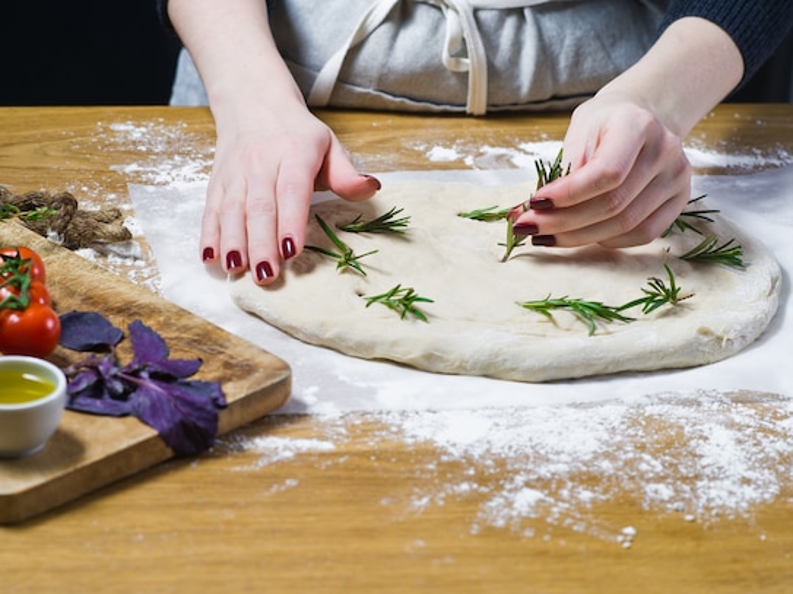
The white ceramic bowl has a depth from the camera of 1.03 m.
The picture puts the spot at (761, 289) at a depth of 1.28 m.
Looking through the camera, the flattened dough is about 1.26 m away.
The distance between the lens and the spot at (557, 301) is 1.23 m.
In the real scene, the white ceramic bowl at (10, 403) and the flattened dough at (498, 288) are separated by 0.39 m, point to point.
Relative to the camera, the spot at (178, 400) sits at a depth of 1.08 m.
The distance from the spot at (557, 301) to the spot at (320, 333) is 0.17 m.
